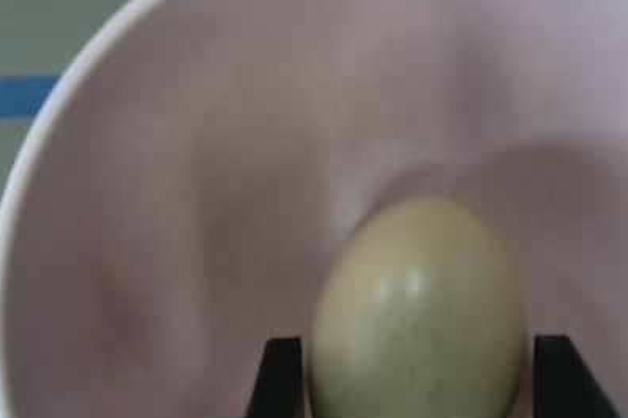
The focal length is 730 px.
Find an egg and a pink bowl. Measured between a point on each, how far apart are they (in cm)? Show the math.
Egg: at (417, 335), depth ~ 13.5 cm
Pink bowl: at (403, 37), depth ~ 14.5 cm
Offset across the image ~ 5.6 cm
Depth offset = 14.5 - 13.5 = 1.0 cm
Total distance = sqrt(offset across the image**2 + depth offset**2) = sqrt(5.6**2 + 1.0**2) = 5.7 cm
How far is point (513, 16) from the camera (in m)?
0.14
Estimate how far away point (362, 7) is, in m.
0.14
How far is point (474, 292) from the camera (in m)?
0.14
